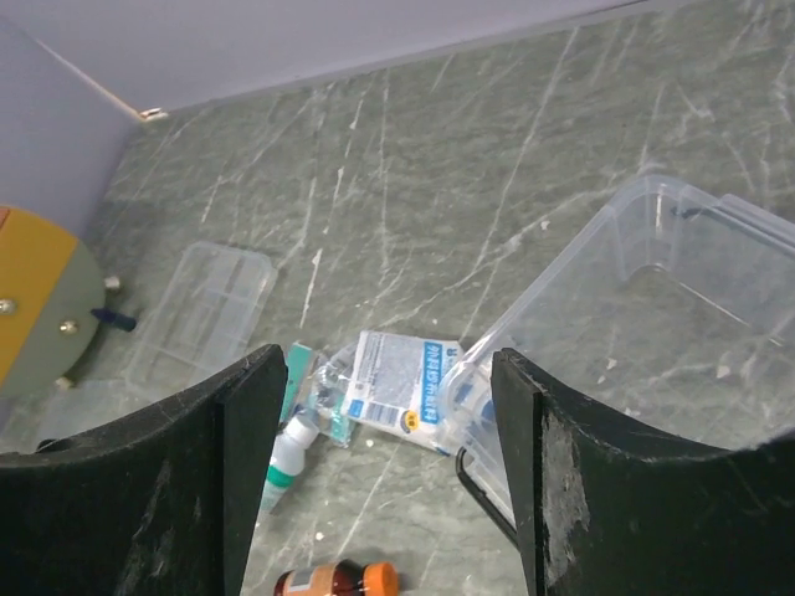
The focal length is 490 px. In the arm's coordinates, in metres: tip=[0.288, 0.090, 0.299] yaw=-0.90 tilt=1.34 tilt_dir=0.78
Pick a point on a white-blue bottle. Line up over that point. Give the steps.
White-blue bottle: pixel (288, 458)
Going straight down, the gripper lands at: (559, 454)
Offset right in the image ≈ -0.239 m
Offset up in the image ≈ 0.005 m
Image right, in the arm's axes = (cos(yaw), sin(yaw)) = (cos(-0.90), sin(-0.90)) = (0.622, -0.783)
Image up, in the arm's axes = (-sin(yaw), cos(yaw)) = (0.783, 0.622)
Move = offset right · image right + offset up · image up = -0.239 · (0.622, -0.783) + 0.005 · (0.783, 0.622) = (-0.145, 0.190) m
Target = tip + move = (0.288, 0.090) + (-0.145, 0.190) = (0.143, 0.280) m
Distance to move = √((-0.145)² + 0.190²) = 0.239 m
Lined up before moving (within 0.02 m)? 0.239 ≥ 0.02, so no
